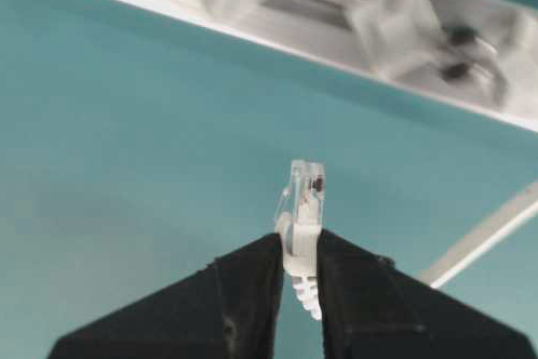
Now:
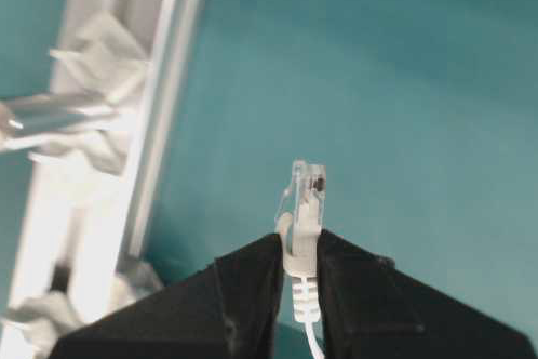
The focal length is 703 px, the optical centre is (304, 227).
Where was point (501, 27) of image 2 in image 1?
out of view
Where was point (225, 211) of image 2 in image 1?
out of view
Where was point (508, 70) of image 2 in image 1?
out of view
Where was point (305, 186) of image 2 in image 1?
moved
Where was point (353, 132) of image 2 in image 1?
out of view
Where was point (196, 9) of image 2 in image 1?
out of view
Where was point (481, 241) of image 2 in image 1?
out of view
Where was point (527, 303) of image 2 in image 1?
out of view
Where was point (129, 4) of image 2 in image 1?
out of view
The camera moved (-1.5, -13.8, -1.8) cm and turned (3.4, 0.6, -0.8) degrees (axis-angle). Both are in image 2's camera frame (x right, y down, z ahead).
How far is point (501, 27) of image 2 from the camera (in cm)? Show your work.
Same point in image 1: out of view, so can't triangulate
Depth by eye ~ 21.1 cm
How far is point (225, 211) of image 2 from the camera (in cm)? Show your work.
Same point in image 1: out of view, so can't triangulate
Depth by eye ~ 23.7 cm
